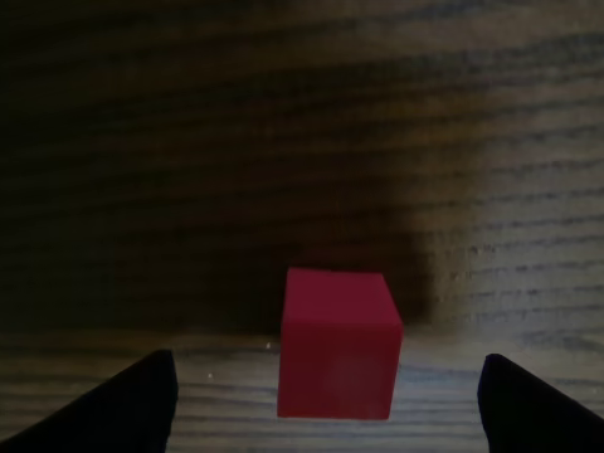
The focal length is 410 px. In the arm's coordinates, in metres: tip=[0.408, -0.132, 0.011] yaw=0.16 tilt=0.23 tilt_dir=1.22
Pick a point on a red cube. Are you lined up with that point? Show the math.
Red cube: pixel (340, 342)
Spot straight below the gripper: (323, 378)
Error right in the picture ≈ 0.003 m
Error up in the picture ≈ 0.015 m
Picture right, in the arm's axes = (cos(yaw), sin(yaw)) = (cos(0.16), sin(0.16)) = (0.987, 0.159)
Picture up, in the arm's axes = (-sin(yaw), cos(yaw)) = (-0.159, 0.987)
Move = error right × picture right + error up × picture up = 0.003 × (0.987, 0.159) + 0.015 × (-0.159, 0.987) = (0.001, 0.015) m
Goal = tip + move = (0.408, -0.132) + (0.001, 0.015) = (0.409, -0.117) m
Length of the move = √(0.001² + 0.015²) = 0.015 m
Lined up (within 0.02 m)? 0.015 < 0.02, so yes
